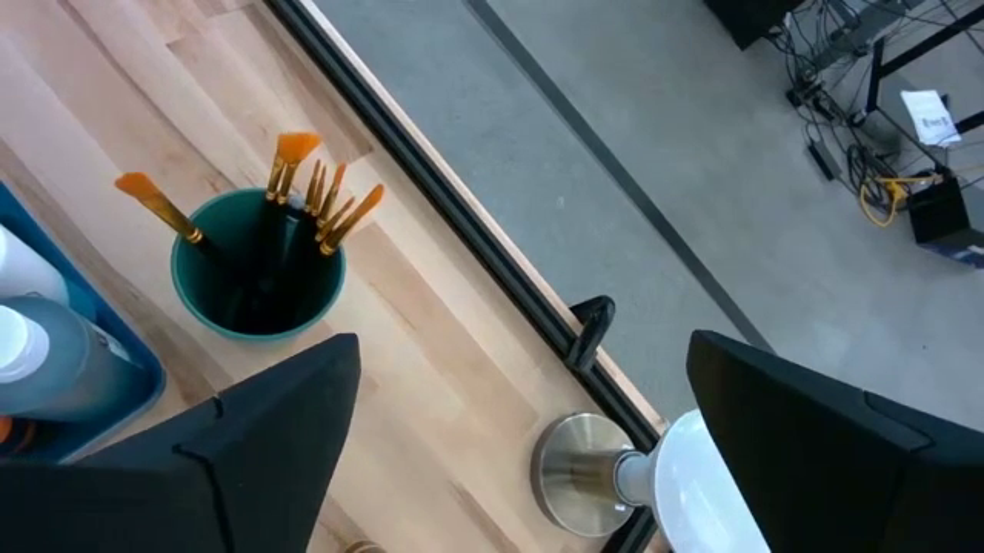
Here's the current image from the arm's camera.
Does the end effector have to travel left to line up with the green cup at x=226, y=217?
yep
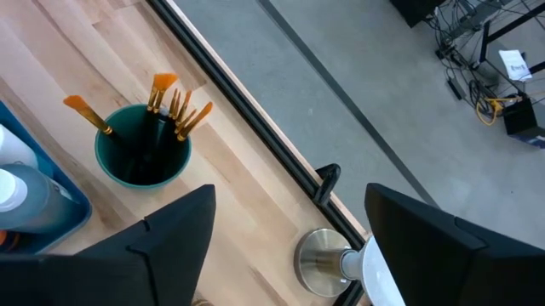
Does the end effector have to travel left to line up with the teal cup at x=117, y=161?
yep
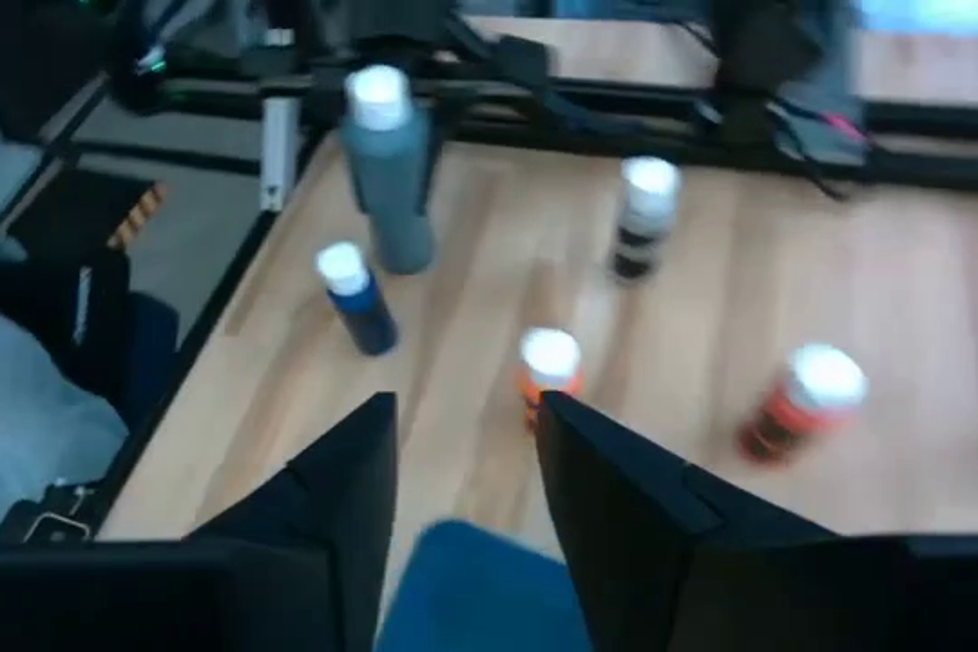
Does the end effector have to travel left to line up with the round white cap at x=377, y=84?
yep
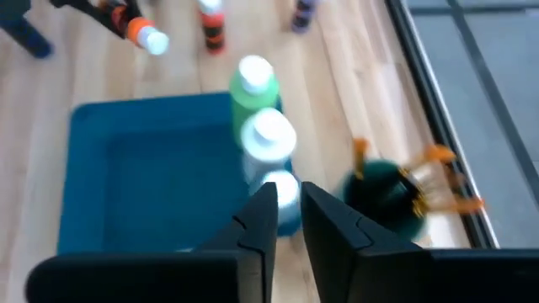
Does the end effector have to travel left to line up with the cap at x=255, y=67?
yep
